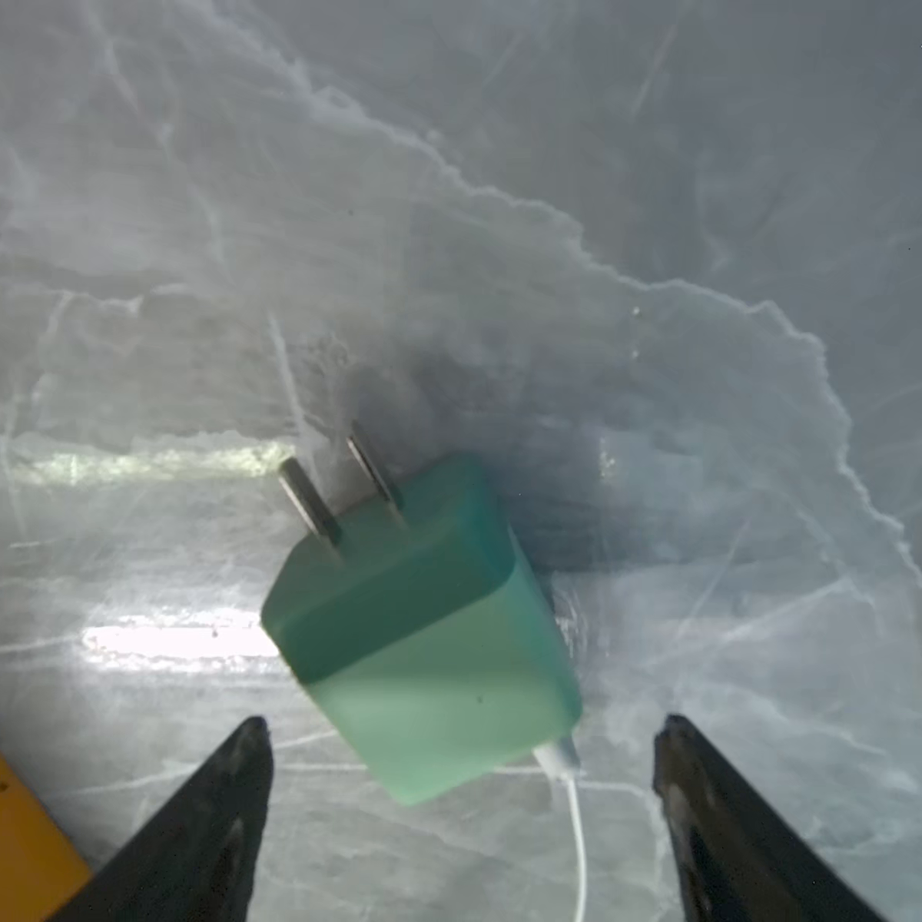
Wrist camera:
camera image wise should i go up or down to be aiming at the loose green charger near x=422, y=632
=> up
